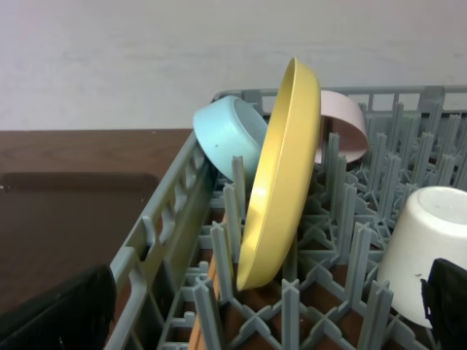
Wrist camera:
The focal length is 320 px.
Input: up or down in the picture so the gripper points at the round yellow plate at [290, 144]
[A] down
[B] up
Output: B
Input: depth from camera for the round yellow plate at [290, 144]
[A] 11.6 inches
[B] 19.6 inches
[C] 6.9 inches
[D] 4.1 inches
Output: C
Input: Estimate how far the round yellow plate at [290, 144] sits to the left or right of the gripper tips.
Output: 0.5 inches right
